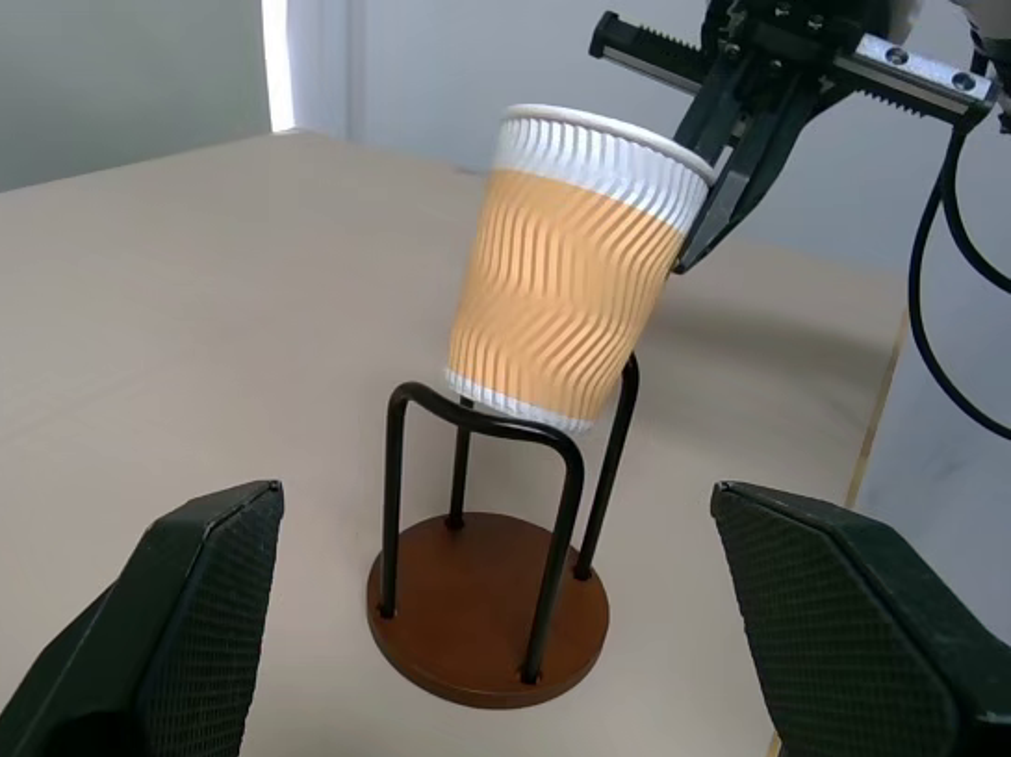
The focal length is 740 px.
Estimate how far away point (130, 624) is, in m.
0.065
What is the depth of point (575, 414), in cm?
23.6
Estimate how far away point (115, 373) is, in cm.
43.9
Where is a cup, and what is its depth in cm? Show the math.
Pixel: (592, 203)
Endpoints: (530, 418), (616, 121)
Span in the image = √((616 − 530)² + (418 − 121)²) = 309 px
Actual span ≈ 8.9 cm
Depth = focal length × actual span ÷ span in the image = 740 × 8.9 ÷ 309 = 21.3 cm
